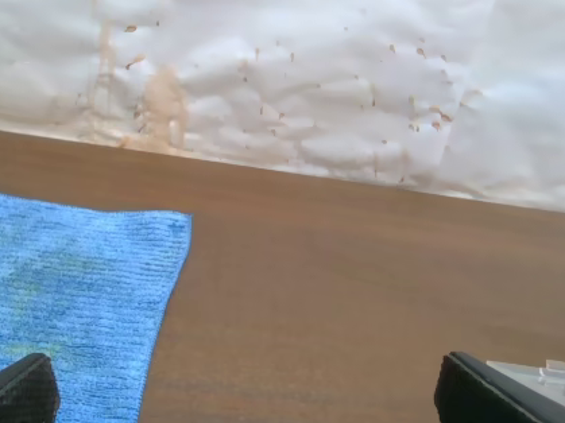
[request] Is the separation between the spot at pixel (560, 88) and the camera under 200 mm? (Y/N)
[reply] N
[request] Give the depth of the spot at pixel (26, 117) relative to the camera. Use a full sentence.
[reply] The estimated depth of the spot at pixel (26, 117) from the camera is 555 mm.
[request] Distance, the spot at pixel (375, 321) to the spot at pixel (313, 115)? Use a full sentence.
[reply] A string stretched from the spot at pixel (375, 321) to the spot at pixel (313, 115) would measure 305 mm.
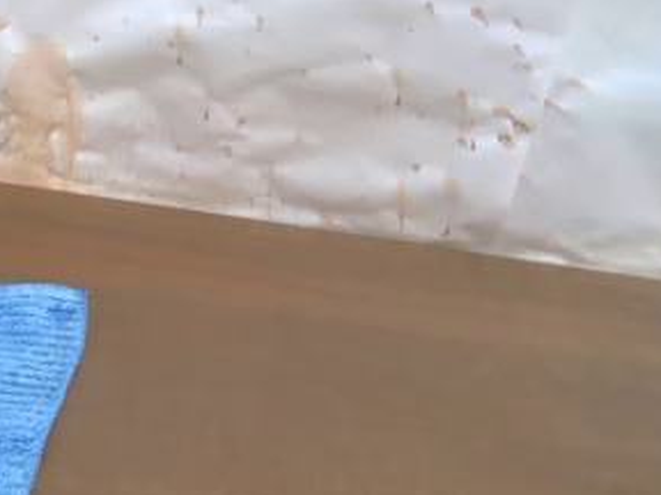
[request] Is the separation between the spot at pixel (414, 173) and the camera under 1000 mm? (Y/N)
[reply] Y
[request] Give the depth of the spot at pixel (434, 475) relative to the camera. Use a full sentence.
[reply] The estimated depth of the spot at pixel (434, 475) from the camera is 381 mm.
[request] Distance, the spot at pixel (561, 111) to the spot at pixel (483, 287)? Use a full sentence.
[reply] A string stretched from the spot at pixel (561, 111) to the spot at pixel (483, 287) would measure 150 mm.
